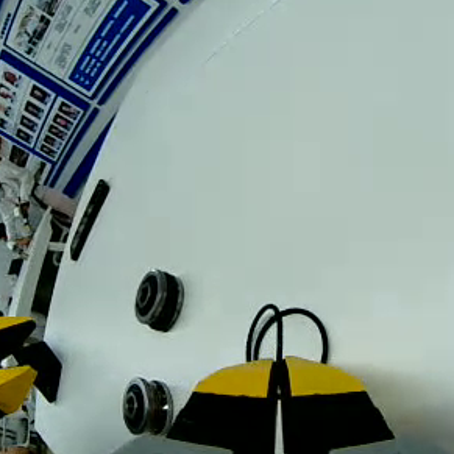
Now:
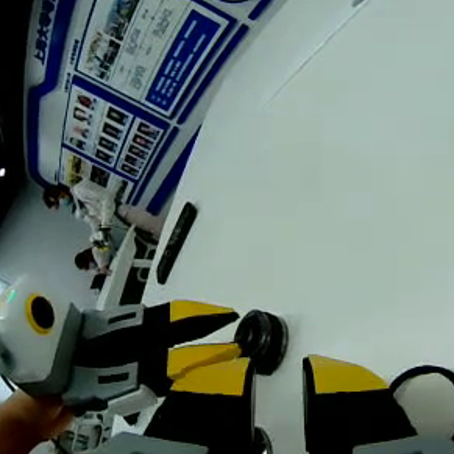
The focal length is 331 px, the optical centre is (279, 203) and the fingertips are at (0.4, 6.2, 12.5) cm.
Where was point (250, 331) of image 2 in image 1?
[148, 291]
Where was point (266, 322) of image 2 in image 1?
[162, 280]
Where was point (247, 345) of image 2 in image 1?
[144, 306]
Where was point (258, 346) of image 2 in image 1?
[154, 304]
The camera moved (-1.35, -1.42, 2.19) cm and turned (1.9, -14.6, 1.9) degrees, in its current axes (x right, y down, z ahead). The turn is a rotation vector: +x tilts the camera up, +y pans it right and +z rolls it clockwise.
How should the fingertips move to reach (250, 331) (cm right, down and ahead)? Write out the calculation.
Same point in image 1: (148, 291)
Lens distortion: noticeable, but triangulation still works here
Corrected for the turn = (148, 291) rotated by (-1.9, 14.6, -1.9) degrees = (241, 300)
Disparity in y = 300 - 331 = -31 px
Pixels from centre = 300 - 203 = 97 px
Depth = (focal length × move down - pixels from centre × move ahead) / disparity = (331 × (-1.42) - 97 × 2.19) / (-31) = (-470.02 - 212.43) / (-31) = -682.45 / (-31) = 22.0 cm
Right of the camera ≈ -2.0 cm
Down from the camera ≈ 9.0 cm
From the fingertips = (right, down, depth) - fingertips = (-2.0, 9.0, 22.0) - (0.4, 6.2, 12.5) = (-2.4, 2.8, 9.5) cm
Between the fingers? no
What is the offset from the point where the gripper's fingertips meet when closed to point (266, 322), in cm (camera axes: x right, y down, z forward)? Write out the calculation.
Same point in image 1: (162, 280)
Lens distortion: small
Corrected for the turn = (162, 280) rotated by (-1.9, 14.6, -1.9) degrees = (253, 290)
Disparity in y = 290 - 322 = -32 px
Pixels from centre = 290 - 203 = 87 px
Depth = (focal length × move down - pixels from centre × move ahead) / disparity = (331 × (-1.42) - 87 × 2.19) / (-32) = (-470.02 - 190.53) / (-32) = -660.55 / (-32) = 20.6 cm
Right of the camera ≈ -0.9 cm
Down from the camera ≈ 7.7 cm
From the fingertips = (right, down, depth) - fingertips = (-0.9, 7.7, 20.6) - (0.4, 6.2, 12.5) = (-1.3, 1.5, 8.1) cm
Between the fingers? no
